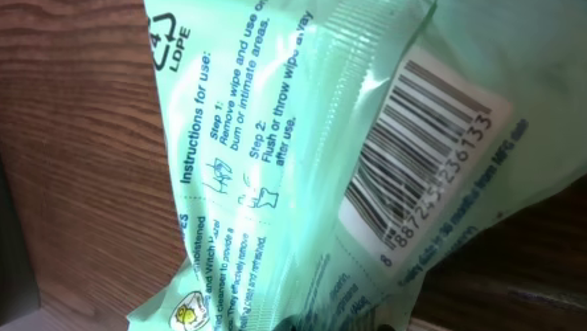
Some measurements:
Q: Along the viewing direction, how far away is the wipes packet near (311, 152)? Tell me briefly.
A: I'd estimate 3.5 in.
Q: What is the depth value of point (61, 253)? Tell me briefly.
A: Looks like 9.7 in.
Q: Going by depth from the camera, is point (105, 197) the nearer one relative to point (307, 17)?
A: No.
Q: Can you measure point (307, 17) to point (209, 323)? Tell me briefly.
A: I get 3.2 in.
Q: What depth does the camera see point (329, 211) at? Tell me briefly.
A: I'd estimate 3.5 in.
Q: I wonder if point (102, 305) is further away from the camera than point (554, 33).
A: Yes.
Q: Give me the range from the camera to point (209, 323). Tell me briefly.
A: 4.6 in from the camera.
